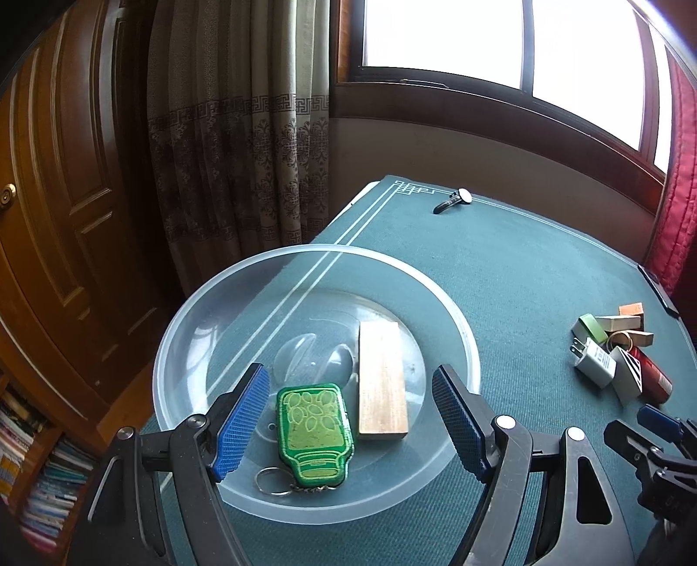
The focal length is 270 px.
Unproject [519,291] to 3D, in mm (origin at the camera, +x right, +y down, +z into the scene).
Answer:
(194, -3, 260)

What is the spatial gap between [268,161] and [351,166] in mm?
246

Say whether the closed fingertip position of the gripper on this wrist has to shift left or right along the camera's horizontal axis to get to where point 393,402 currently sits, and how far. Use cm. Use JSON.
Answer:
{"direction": "right", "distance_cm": 2.8}

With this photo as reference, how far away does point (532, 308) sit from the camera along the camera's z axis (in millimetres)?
240

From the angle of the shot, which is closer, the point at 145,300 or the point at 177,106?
the point at 177,106

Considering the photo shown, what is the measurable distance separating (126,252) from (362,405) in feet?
3.42

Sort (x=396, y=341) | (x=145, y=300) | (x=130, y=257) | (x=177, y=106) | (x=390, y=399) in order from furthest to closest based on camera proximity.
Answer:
(x=145, y=300) > (x=130, y=257) > (x=177, y=106) > (x=396, y=341) > (x=390, y=399)

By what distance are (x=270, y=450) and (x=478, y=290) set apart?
0.24 metres

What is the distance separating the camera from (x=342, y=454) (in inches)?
4.83

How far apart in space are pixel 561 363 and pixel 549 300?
0.305ft

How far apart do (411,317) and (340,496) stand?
0.501 feet

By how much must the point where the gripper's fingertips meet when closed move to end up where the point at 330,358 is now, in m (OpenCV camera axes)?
(-0.013, 0.013, 0.065)

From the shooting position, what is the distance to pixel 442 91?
51.0cm

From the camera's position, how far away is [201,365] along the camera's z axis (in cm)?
18.2

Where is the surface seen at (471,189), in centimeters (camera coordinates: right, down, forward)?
(33.6, -28.5, 63.5)

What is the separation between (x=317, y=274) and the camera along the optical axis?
0.880ft

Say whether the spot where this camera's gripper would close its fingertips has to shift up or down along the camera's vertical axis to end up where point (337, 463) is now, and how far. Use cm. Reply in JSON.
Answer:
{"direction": "down", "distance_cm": 5.3}

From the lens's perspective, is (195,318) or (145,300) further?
(145,300)

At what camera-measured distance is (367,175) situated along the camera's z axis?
736 millimetres

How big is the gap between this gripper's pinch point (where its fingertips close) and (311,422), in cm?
4.2

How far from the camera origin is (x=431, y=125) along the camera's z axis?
58.1 cm

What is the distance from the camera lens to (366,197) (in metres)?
0.45

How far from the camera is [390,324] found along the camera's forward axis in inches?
8.00

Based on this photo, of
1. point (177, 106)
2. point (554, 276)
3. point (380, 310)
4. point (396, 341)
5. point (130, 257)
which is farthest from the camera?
point (130, 257)

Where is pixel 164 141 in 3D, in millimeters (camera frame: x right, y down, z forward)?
(-566, -469, 576)

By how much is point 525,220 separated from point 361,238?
0.33 m

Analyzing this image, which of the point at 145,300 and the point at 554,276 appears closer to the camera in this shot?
the point at 554,276
